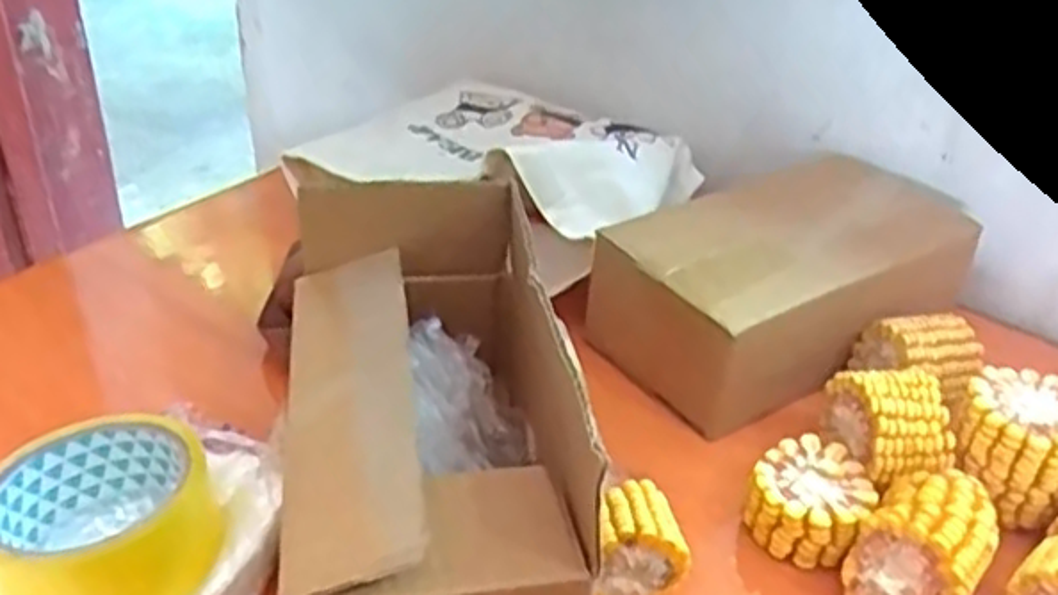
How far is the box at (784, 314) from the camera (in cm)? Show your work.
Endpoints: (602, 353), (979, 223)
Physical span ≈ 23.2 cm
Span in the image = √((979 − 602)² + (353 − 223)²) = 399 px
Focal length ≈ 1010 px
Distance = focal length × physical span ÷ span in the image = 1010 × 23.2 ÷ 399 = 58.7 cm
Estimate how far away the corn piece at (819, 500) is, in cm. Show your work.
Endpoints: (841, 443), (769, 554)
Physical span ≈ 6.3 cm
Span in the image = √((841 − 769)² + (554 − 443)²) = 132 px
Distance = focal length × physical span ÷ span in the image = 1010 × 6.3 ÷ 132 = 48.2 cm
